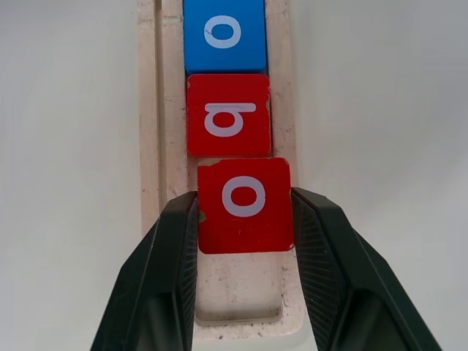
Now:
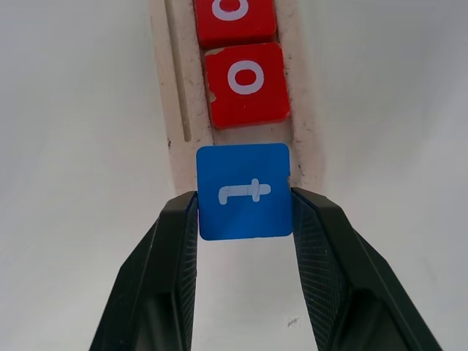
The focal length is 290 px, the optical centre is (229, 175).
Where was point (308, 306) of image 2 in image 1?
on the gripper
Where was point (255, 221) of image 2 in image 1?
out of view
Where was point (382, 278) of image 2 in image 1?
on the gripper
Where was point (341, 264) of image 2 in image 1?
on the gripper
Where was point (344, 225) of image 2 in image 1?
on the gripper
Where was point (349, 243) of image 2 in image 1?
on the gripper
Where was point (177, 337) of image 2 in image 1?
on the gripper
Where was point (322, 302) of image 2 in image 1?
on the gripper
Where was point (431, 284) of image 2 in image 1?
out of view
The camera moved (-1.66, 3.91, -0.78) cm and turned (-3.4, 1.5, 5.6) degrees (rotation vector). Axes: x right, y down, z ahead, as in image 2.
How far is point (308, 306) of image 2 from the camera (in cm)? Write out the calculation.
Match in image 1: it moves with the camera, so can't triangulate
Depth ≈ 8.2 cm
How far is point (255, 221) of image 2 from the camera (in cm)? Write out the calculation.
Match in image 1: out of view, so can't triangulate
Depth ≈ 9.5 cm
